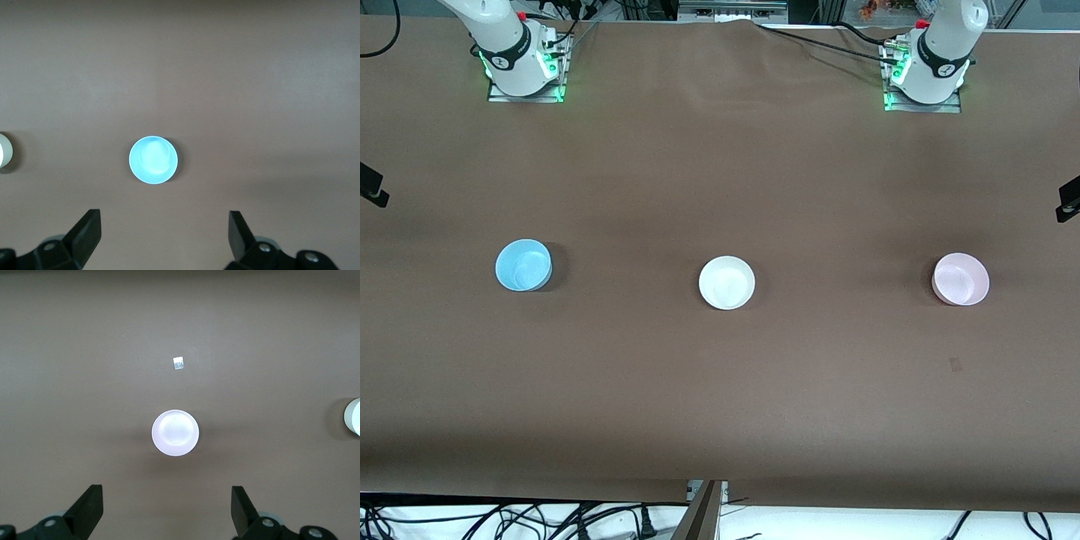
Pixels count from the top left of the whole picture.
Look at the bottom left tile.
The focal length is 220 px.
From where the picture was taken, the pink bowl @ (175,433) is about 59 cm away.
